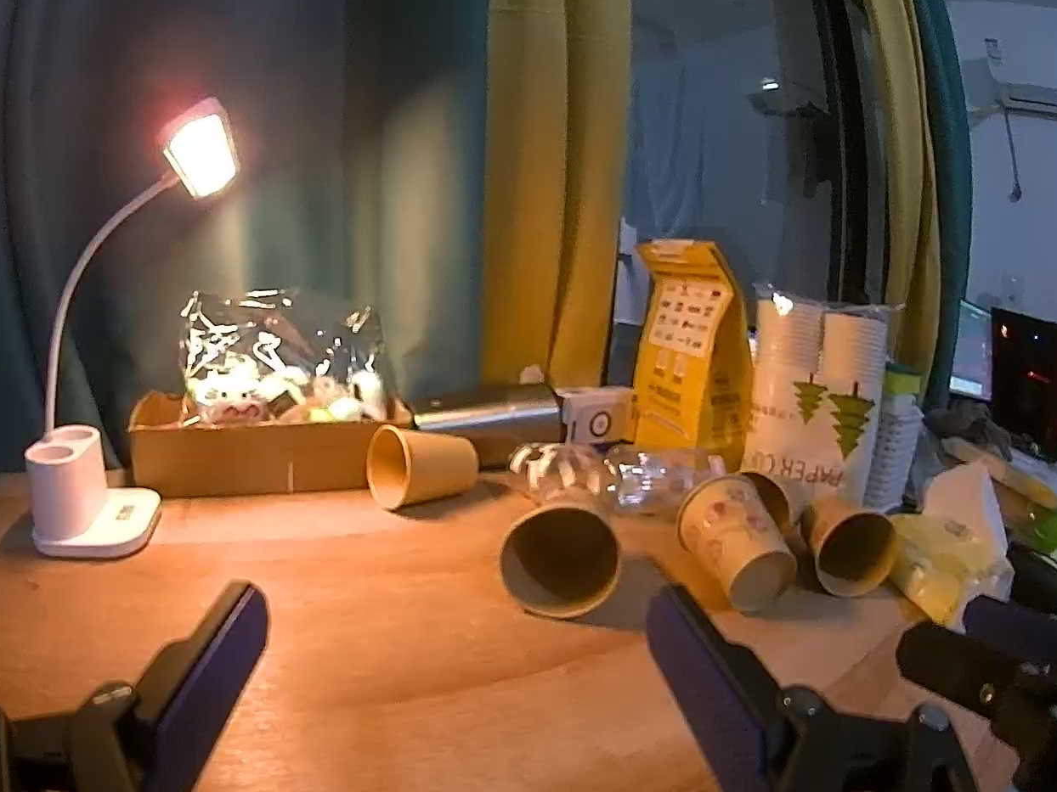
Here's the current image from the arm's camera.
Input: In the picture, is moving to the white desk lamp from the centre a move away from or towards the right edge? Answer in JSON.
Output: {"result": "away from"}
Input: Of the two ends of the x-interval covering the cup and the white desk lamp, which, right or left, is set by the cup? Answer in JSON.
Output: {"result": "right"}
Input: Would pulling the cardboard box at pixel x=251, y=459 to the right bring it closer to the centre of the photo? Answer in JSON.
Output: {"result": "yes"}
